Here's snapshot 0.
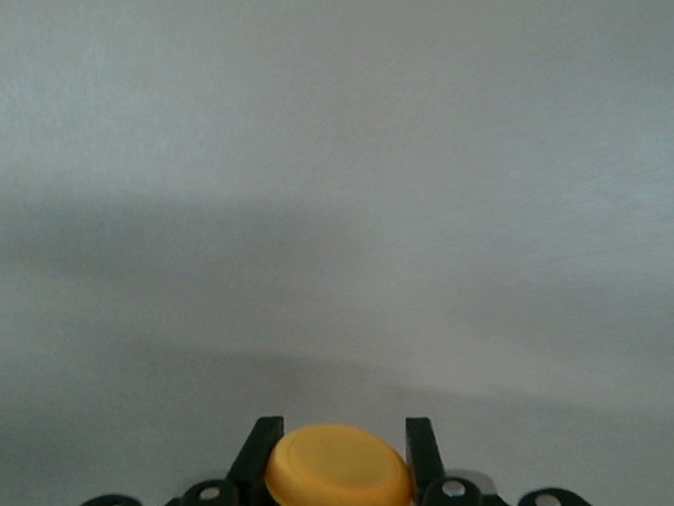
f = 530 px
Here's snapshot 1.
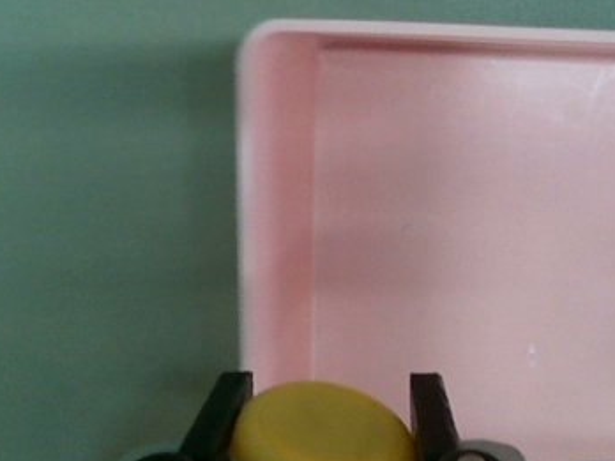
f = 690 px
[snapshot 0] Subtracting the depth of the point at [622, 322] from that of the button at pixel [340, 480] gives -0.079 m.
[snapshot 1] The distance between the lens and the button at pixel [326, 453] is 0.141 m.
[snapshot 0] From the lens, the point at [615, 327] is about 0.216 m away.
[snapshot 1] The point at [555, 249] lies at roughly 0.318 m from the camera.
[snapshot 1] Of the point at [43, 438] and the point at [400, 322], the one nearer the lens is the point at [400, 322].
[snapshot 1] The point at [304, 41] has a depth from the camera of 0.264 m.
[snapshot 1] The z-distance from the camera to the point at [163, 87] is 0.327 m.
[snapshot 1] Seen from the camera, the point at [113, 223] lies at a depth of 0.354 m.
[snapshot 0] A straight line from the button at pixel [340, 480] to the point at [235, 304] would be 0.114 m long.
